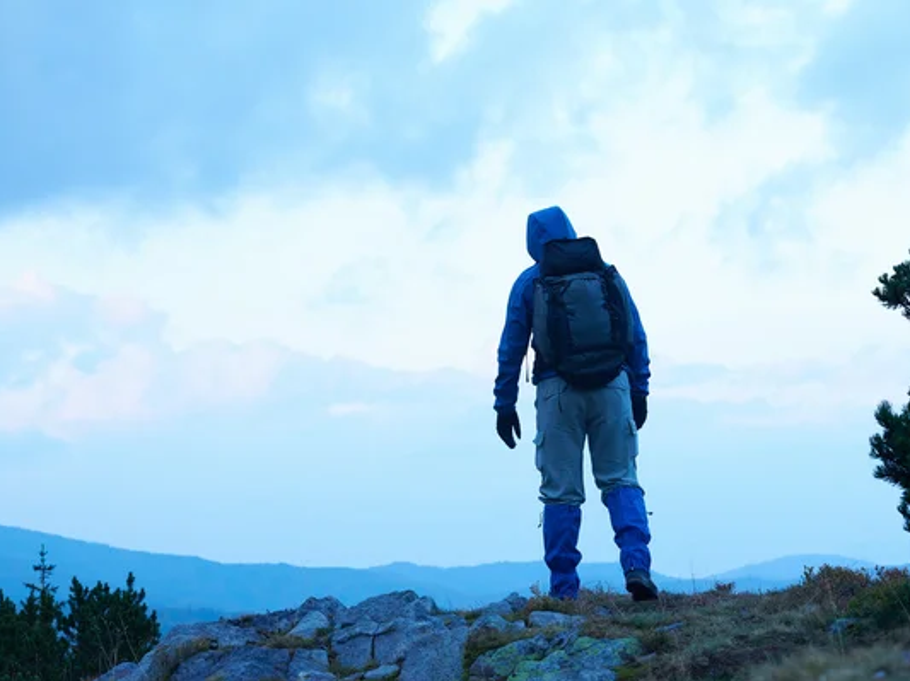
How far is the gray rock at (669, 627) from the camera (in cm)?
772.3
